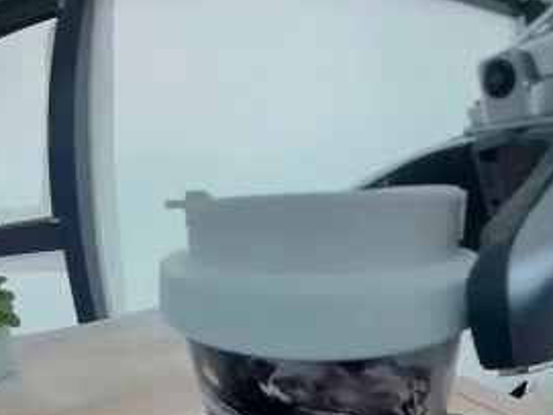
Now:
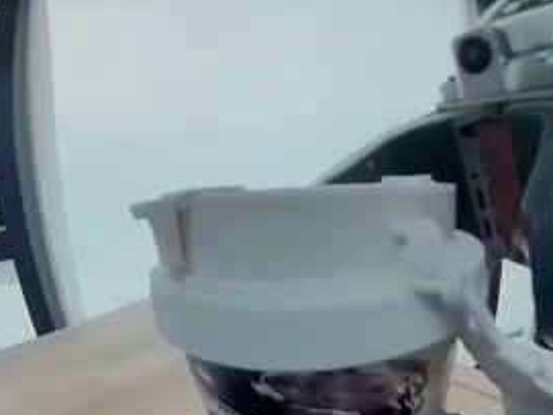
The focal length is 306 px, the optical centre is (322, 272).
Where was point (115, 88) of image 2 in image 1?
[171, 98]
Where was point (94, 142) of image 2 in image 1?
[149, 146]
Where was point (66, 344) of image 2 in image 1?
[107, 333]
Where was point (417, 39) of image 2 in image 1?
[465, 61]
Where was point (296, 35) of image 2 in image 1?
[347, 54]
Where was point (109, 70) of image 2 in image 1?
[166, 80]
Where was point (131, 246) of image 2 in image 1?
[176, 248]
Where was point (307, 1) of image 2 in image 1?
[357, 21]
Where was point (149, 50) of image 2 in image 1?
[205, 63]
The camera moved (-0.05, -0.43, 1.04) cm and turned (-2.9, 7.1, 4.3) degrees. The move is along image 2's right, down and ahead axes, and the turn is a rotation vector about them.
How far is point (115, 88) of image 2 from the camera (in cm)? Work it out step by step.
Same point in image 1: (171, 98)
Lens distortion: too large to triangulate
Depth by eye ≈ 73.5 cm
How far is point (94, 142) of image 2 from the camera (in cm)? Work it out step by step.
Same point in image 1: (149, 146)
Lens distortion: too large to triangulate
Depth by eye ≈ 75.9 cm
